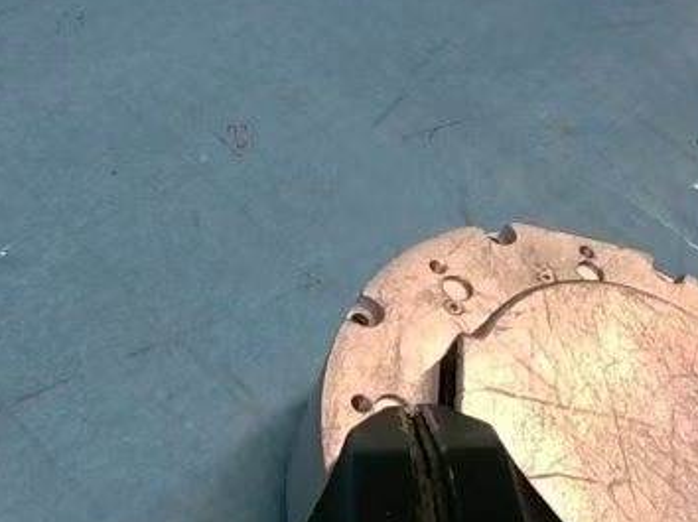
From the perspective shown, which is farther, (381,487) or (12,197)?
(12,197)

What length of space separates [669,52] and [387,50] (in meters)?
0.121

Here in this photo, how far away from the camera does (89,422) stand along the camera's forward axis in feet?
0.445

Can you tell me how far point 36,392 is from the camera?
13.7 centimetres

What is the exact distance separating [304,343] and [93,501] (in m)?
0.054

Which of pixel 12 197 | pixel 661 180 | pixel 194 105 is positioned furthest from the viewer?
pixel 661 180

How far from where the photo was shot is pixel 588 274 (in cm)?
13.6

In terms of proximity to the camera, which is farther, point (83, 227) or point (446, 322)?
point (83, 227)

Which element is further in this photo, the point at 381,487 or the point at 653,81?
the point at 653,81

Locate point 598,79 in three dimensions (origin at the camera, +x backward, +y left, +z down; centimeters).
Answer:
(-27.2, -8.6, -6.2)

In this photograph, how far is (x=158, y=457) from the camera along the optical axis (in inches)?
5.32

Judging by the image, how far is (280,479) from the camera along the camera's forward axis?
0.139 m

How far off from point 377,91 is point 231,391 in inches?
4.56

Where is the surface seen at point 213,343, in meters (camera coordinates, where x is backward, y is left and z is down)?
(-0.155, 0.027, 0.017)

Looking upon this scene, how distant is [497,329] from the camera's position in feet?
0.378

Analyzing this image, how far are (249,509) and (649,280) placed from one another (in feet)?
0.268

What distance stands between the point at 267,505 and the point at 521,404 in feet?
0.177

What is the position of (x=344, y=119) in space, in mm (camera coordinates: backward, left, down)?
(-218, 1, -39)

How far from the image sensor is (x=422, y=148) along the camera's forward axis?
220mm

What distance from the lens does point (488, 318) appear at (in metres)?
0.121

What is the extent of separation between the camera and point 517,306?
11.9cm

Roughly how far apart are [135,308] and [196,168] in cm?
4.6

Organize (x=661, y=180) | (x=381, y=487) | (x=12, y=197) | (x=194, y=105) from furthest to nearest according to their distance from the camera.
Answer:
1. (x=661, y=180)
2. (x=194, y=105)
3. (x=12, y=197)
4. (x=381, y=487)
